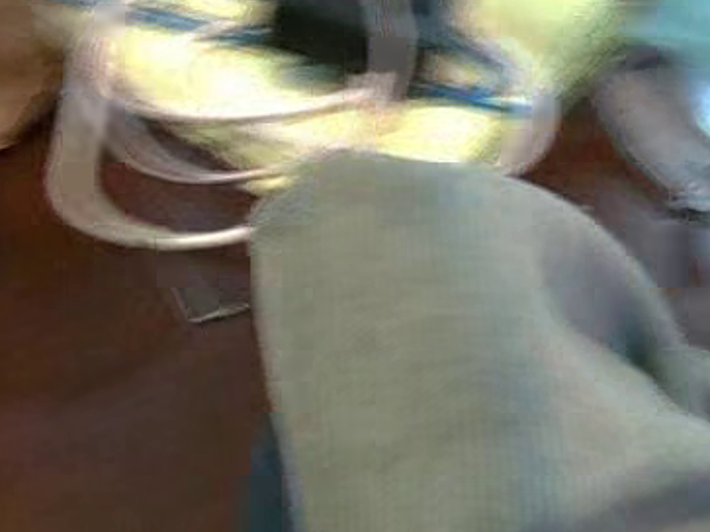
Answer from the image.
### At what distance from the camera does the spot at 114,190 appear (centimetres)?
36.4 cm.

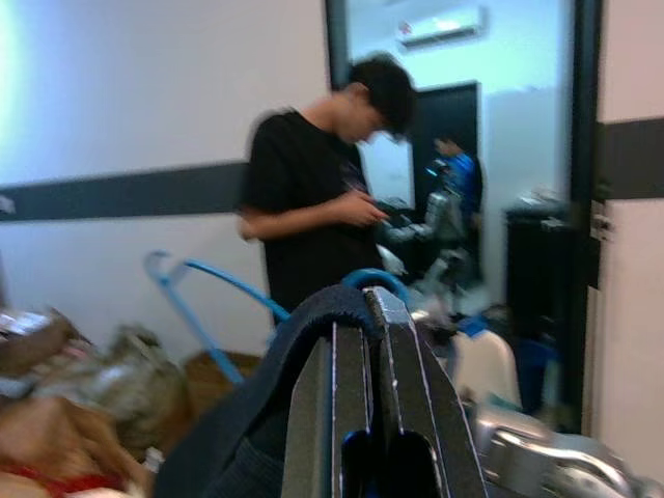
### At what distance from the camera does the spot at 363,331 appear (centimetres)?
8.7 cm.

